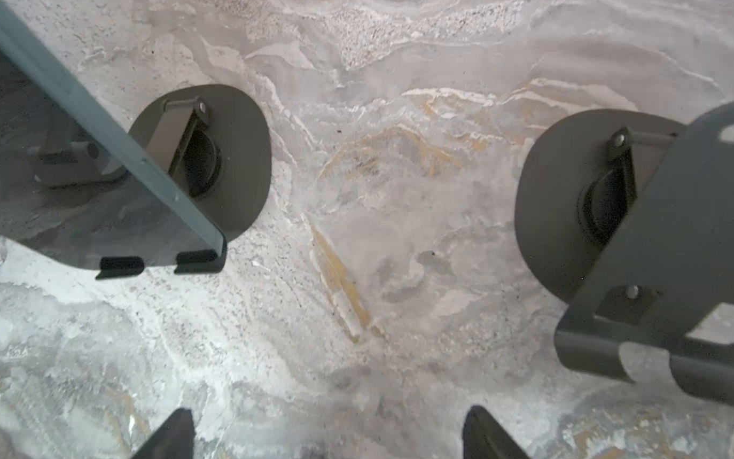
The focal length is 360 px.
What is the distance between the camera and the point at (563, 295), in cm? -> 15.5 centimeters
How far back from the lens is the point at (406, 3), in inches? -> 7.2 inches
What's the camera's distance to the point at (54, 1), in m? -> 0.197 meters
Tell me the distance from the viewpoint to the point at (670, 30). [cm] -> 17.4 centimeters
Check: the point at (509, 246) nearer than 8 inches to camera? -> yes
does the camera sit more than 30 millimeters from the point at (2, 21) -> yes
